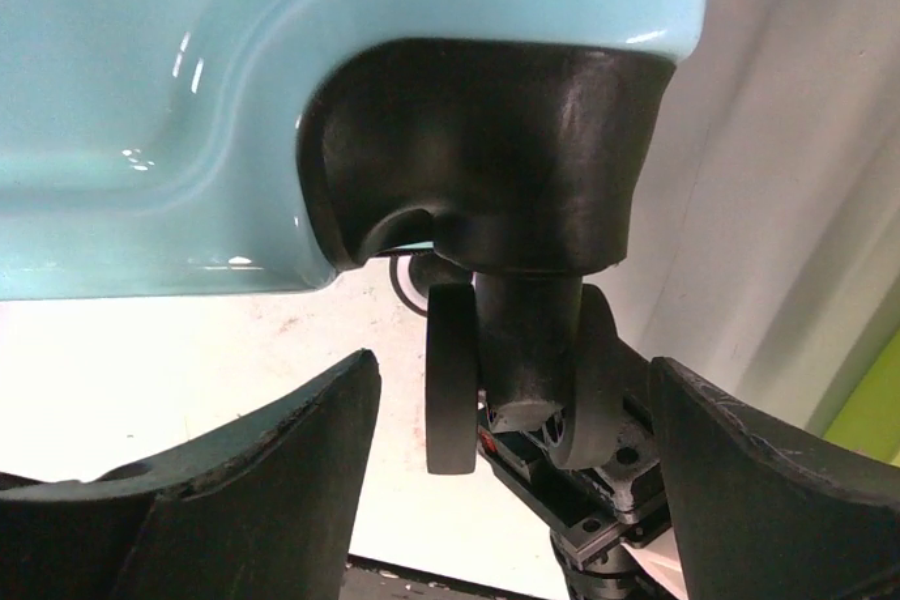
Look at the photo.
If every pixel's x is replaced by image width minus x, does the teal shell at x=129, y=147 then sit to the right or left of the black caster wheel at x=453, y=379?
Answer:
right
If a fog effect that thickens with distance were added to this image, which of the teal shell at x=129, y=147 or the black caster wheel at x=453, y=379 would stay more clearly visible?
Answer:
the teal shell
If a sensor reports each object's distance from the lens in meters, which reading would be higher, the black caster wheel at x=453, y=379 or the teal shell at x=129, y=147?
Answer:
the black caster wheel
In image terms, which way, right or left, should the gripper shift to go from the teal shell at x=129, y=147 over to the black caster wheel at x=453, y=379?
Answer:
right
